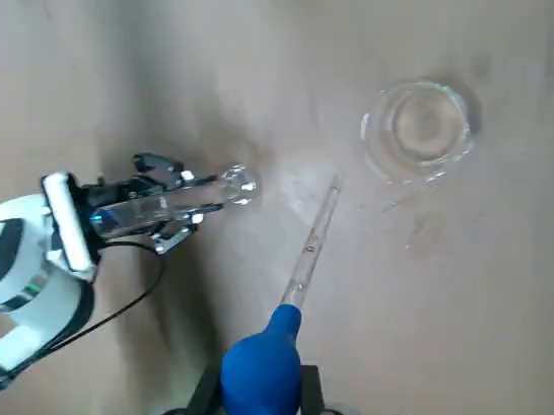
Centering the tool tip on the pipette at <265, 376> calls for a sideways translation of two millimetres to the right.
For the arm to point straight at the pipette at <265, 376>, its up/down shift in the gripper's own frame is twelve millimetres up.
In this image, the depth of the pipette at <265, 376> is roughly one hundred thirty-three millimetres.
